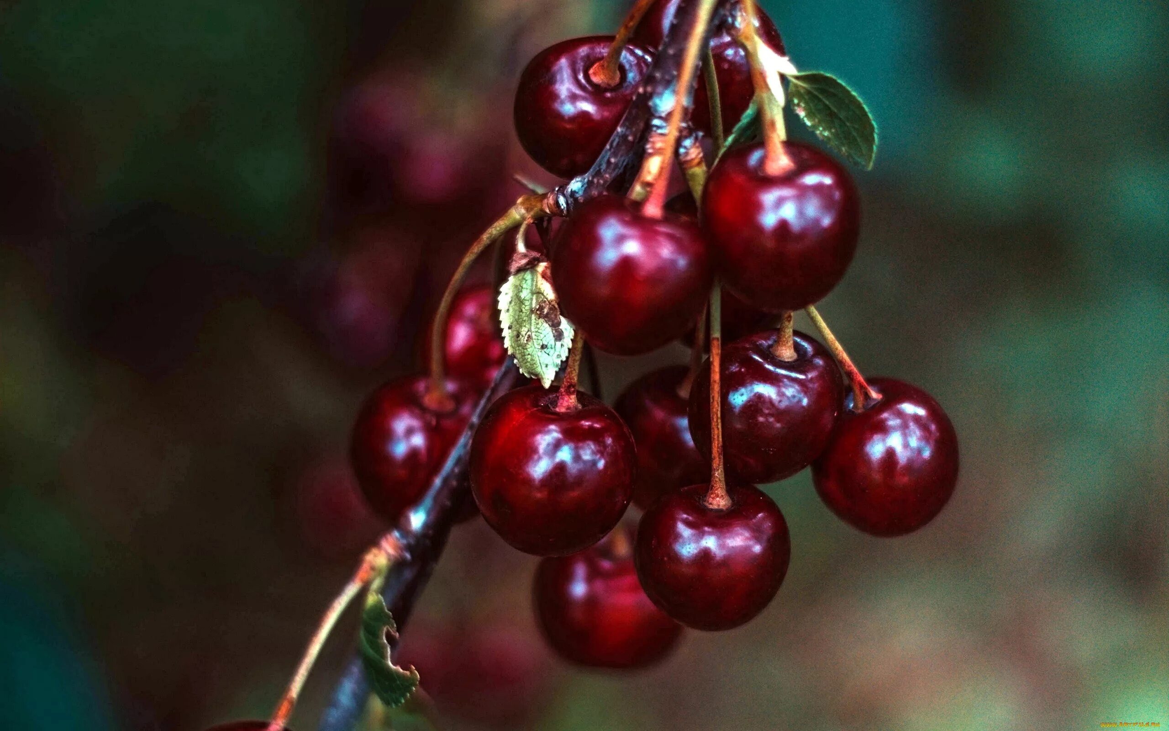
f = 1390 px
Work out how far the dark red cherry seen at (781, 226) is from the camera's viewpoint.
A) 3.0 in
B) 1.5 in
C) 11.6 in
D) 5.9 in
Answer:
D
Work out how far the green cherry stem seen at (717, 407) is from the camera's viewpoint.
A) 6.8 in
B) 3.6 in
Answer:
A
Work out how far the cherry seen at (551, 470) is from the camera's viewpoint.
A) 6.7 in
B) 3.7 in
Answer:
A
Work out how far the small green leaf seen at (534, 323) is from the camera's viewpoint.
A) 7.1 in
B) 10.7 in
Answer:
A
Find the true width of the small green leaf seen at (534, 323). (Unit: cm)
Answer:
0.8 cm
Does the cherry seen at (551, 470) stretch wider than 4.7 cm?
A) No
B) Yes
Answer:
A
